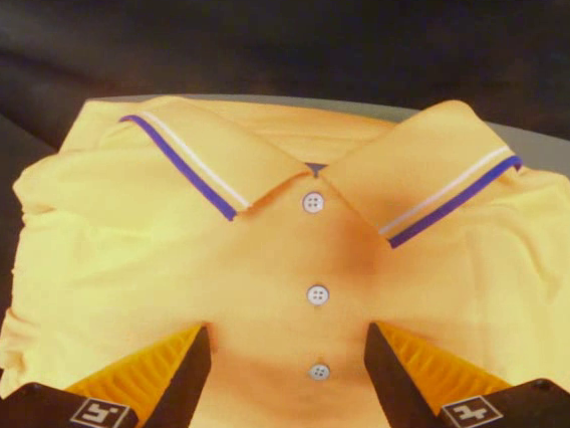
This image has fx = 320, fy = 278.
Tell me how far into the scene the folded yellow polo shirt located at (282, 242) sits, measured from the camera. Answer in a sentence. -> The camera is 14.9 centimetres from the folded yellow polo shirt located at (282, 242).
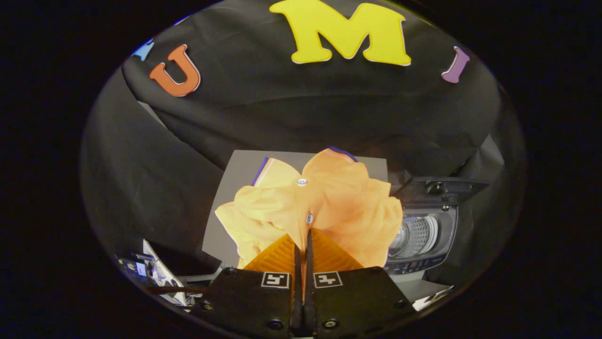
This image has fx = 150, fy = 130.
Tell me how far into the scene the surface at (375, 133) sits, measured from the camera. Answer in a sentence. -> The camera is 72.2 centimetres from the surface at (375, 133).
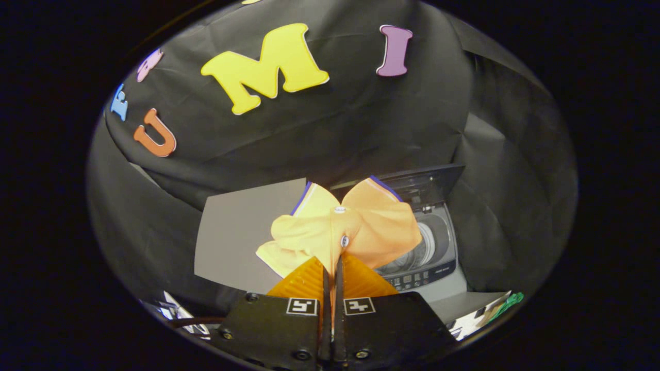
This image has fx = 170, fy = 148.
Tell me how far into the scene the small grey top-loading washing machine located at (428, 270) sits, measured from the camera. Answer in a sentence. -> The camera is 39.9 centimetres from the small grey top-loading washing machine located at (428, 270).
